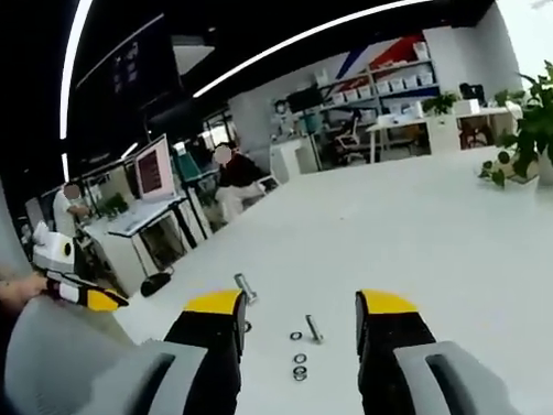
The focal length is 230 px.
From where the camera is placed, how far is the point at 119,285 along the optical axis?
212.0cm

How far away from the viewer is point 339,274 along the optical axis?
0.46 metres

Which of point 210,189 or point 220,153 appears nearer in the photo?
point 220,153

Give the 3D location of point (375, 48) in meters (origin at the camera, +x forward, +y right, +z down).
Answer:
(4.422, 2.409, -3.918)

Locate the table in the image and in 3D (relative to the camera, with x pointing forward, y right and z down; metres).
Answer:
(453, 237), at (0.404, 0.386, 0.074)

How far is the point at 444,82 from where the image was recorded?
3790 millimetres

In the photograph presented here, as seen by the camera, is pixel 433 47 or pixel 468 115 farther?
pixel 433 47

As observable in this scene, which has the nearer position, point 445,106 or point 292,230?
point 292,230

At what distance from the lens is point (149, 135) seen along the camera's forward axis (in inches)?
34.79

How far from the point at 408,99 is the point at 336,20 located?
255.8 cm

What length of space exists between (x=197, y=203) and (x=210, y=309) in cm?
260.8

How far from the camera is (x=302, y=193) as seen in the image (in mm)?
1079

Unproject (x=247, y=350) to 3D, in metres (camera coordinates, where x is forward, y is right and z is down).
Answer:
(0.332, -0.051, 0.238)

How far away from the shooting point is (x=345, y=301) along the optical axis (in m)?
0.38

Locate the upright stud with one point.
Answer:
[247, 287]

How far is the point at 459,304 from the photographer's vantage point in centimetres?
25.4

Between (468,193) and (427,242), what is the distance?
0.29 m

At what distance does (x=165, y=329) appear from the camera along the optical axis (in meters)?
0.42

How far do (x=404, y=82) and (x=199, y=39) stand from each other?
463.0 centimetres
